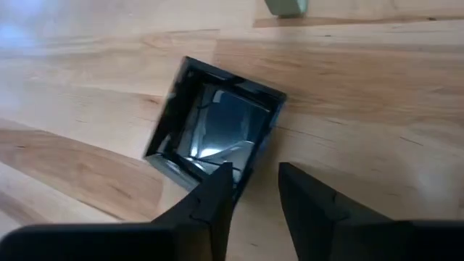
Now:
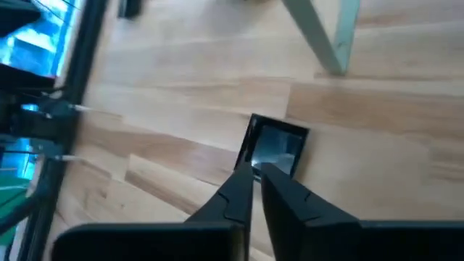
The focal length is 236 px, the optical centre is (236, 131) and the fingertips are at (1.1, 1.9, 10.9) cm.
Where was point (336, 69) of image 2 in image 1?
[290, 10]
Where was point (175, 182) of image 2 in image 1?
[49, 204]
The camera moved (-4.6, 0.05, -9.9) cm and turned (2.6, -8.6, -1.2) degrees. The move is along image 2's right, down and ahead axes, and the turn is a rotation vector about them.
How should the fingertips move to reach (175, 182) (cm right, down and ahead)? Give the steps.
In image 1: (49, 204)
Lens distortion: small
With the camera's turn undone = (49, 204) rotated by (-2.6, 8.6, 1.2) degrees = (97, 205)
Parallax in x = 97 - 175 = -78 px
Pixels from centre = 97 - 236 = -139 px
Depth = (focal length × move right - pixels from centre × move ahead) / parallax = (236 × (-4.6) - (-139) × (-9.9)) / (-78) = (-1085.6 - 1376.1) / (-78) = -2461.7 / (-78) = 31.6 cm
Right of the camera = (x - centre x) × depth / focal length = (175 - 236) × 31.6 / 236 = -8.2 cm
Down from the camera = (y - centre y) × depth / focal length = (182 - 131) × 31.6 / 236 = 6.8 cm
Offset = (right, down, depth) - fingertips = (-8.2, 6.8, 31.6) - (1.1, 1.9, 10.9) = (-9.3, 4.9, 20.7) cm
Between the fingers? no
